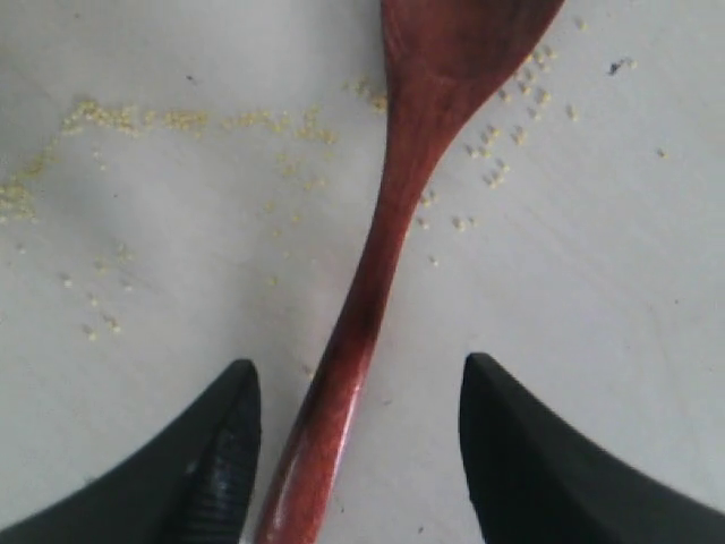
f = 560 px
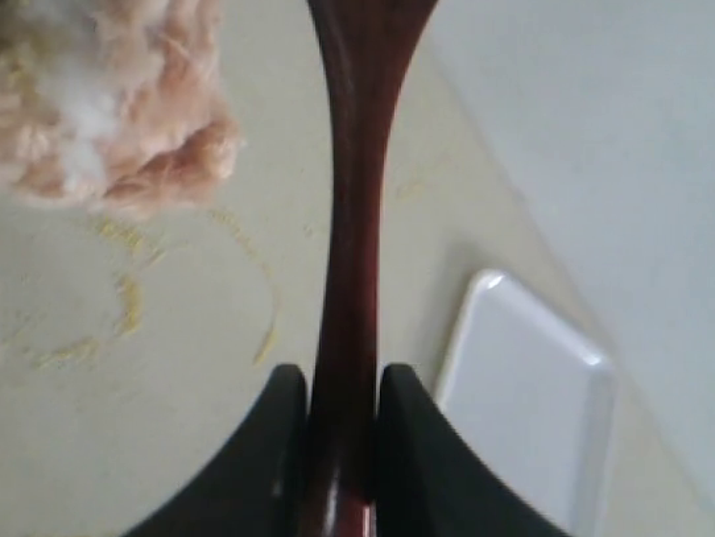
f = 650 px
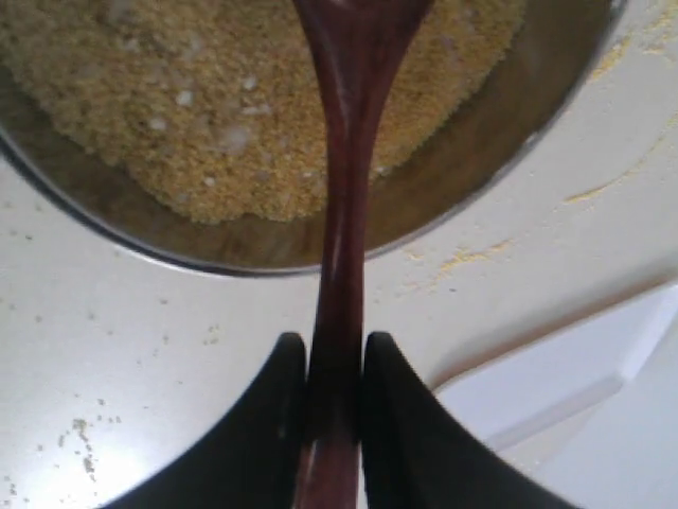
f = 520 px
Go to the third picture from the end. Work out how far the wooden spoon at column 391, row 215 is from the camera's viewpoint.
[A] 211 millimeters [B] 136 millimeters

[B] 136 millimeters

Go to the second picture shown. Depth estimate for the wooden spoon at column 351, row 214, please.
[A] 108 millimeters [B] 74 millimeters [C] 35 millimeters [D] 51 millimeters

[A] 108 millimeters

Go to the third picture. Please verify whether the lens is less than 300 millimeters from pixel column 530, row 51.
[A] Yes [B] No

[A] Yes

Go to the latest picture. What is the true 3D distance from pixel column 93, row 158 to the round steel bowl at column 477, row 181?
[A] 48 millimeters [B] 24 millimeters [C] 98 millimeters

[C] 98 millimeters

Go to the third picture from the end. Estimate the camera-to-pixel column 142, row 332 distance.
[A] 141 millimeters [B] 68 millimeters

[A] 141 millimeters

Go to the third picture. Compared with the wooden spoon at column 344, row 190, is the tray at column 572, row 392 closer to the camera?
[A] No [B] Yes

[A] No

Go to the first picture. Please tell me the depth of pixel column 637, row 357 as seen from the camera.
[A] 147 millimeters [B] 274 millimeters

[A] 147 millimeters

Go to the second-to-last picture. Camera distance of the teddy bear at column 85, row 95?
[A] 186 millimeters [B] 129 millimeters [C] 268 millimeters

[A] 186 millimeters

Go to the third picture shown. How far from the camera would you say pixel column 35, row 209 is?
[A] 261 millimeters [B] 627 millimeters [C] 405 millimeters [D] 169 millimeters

[D] 169 millimeters

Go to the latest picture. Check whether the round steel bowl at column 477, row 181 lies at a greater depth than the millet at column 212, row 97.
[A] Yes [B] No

[A] Yes

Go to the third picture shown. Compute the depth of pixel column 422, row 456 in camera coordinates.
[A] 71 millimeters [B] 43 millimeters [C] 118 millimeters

[A] 71 millimeters

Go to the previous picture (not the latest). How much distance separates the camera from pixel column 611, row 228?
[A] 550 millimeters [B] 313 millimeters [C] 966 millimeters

[A] 550 millimeters

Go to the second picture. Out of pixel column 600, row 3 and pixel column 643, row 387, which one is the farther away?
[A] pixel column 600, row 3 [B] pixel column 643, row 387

[B] pixel column 643, row 387

